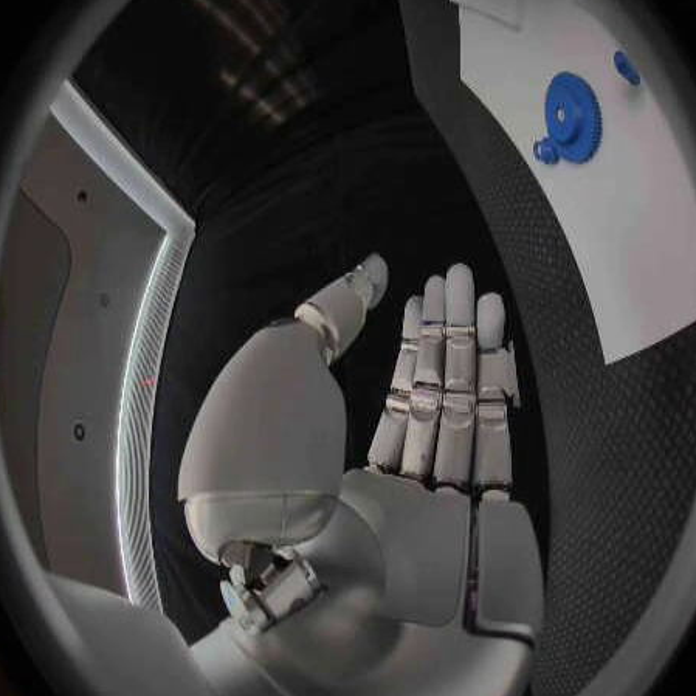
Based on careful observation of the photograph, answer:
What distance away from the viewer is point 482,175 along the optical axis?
26.2 cm

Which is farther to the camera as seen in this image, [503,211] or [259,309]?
[259,309]

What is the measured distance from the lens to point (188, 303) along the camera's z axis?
3.838 ft

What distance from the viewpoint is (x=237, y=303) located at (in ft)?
3.057

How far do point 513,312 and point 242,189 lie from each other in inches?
66.19

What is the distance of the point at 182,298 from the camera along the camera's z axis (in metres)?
1.240

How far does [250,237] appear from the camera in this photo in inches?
41.25

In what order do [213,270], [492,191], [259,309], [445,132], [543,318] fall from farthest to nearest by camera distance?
[213,270] → [259,309] → [445,132] → [492,191] → [543,318]

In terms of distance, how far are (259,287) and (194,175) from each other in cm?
107.3

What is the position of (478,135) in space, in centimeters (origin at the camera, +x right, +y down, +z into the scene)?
(20.5, -27.6, 22.8)

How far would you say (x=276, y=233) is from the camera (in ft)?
3.132

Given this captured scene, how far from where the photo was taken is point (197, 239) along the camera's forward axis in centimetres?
136.3

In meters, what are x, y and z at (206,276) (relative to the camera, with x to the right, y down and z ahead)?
(-0.905, -0.365, 1.137)

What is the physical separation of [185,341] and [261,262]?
0.680m

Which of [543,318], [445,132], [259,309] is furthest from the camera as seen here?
[259,309]

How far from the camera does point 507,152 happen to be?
174 millimetres

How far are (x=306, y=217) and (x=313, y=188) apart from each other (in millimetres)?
156

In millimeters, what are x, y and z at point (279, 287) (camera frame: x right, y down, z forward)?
(-288, -204, 841)

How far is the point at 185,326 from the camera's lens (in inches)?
44.19

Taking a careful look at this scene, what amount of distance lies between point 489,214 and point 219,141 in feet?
4.937

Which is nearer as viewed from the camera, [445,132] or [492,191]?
[492,191]

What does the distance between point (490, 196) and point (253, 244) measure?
1091mm

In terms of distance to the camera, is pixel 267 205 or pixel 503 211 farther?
pixel 267 205
